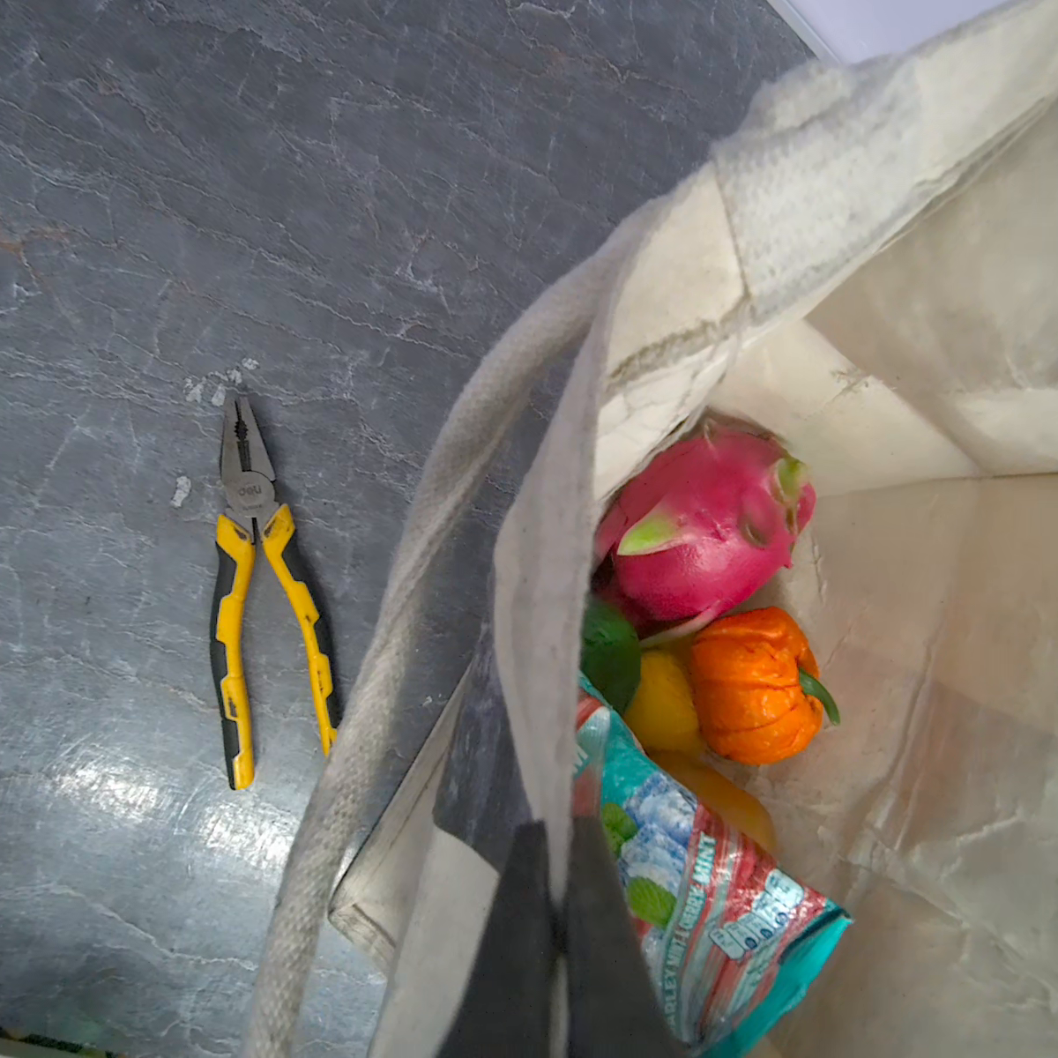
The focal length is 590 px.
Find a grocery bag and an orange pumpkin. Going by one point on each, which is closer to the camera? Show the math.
Grocery bag: pixel (942, 277), depth ~ 14.7 cm
Orange pumpkin: pixel (760, 699), depth ~ 26.5 cm
Depths: 14.7 < 26.5
Closer to the camera: grocery bag
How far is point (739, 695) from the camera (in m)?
0.267
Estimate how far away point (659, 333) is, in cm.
10.6
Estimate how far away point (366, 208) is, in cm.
32.7
